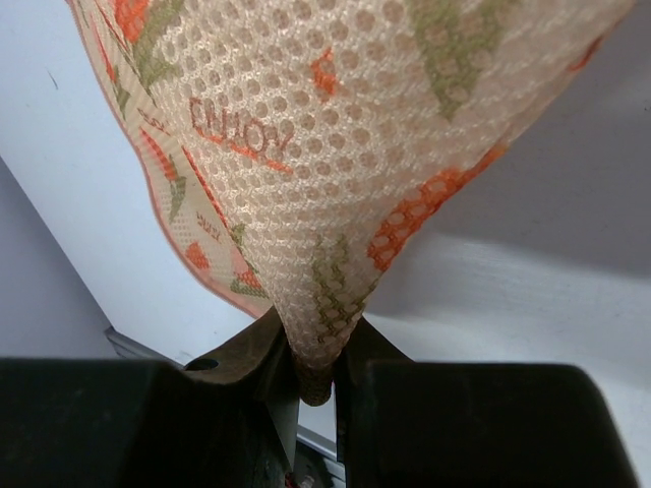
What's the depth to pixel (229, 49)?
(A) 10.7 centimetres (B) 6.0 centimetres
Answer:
(B) 6.0 centimetres
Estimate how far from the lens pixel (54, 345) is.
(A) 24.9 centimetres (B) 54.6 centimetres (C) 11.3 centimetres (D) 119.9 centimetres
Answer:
(B) 54.6 centimetres
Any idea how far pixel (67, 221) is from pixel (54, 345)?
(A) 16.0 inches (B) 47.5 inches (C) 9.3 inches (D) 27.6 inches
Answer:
(C) 9.3 inches
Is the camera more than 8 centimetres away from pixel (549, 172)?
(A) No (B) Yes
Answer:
(B) Yes
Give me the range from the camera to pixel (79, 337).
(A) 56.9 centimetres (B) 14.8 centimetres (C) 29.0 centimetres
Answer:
(A) 56.9 centimetres
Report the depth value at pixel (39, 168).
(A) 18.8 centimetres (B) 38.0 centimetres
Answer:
(B) 38.0 centimetres
